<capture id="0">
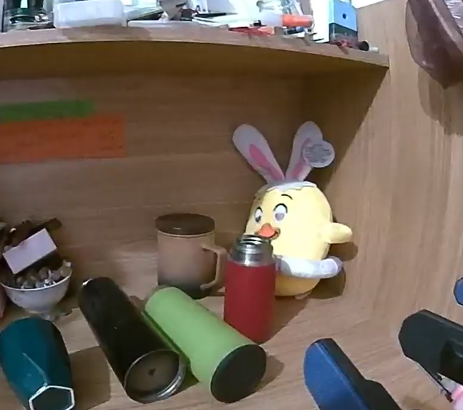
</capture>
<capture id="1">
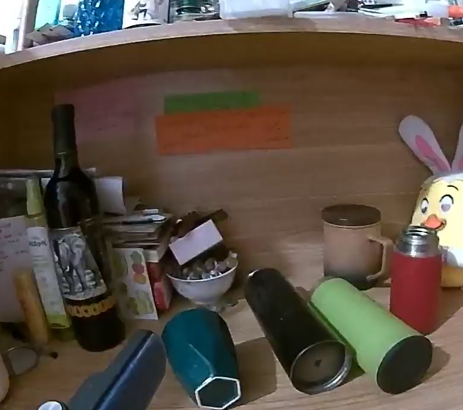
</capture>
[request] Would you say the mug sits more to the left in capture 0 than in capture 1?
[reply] Yes
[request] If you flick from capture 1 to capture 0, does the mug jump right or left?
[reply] Left
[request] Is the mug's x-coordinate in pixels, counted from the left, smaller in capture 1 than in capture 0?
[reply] No
